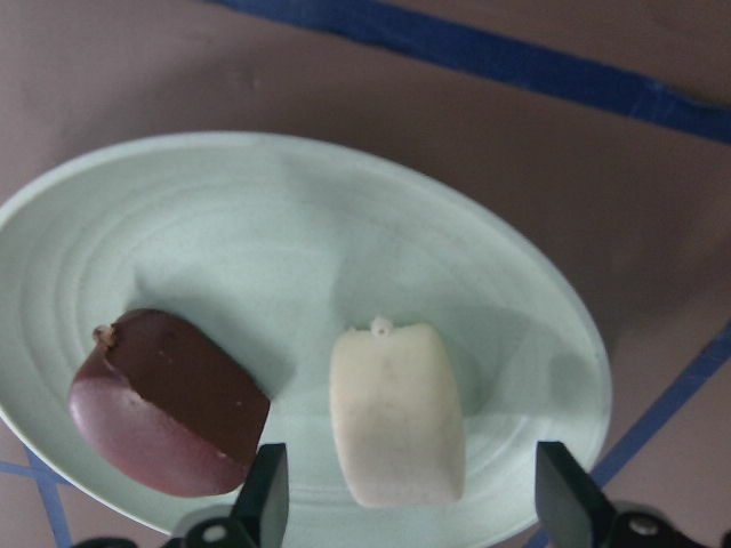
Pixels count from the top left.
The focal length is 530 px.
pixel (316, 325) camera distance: 17.4 centimetres.
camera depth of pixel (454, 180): 13.9 centimetres.
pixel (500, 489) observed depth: 19.9 centimetres.
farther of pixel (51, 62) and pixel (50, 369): Pixel (50, 369).
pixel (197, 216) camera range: 15.0 centimetres.
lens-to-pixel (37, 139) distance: 14.3 centimetres.
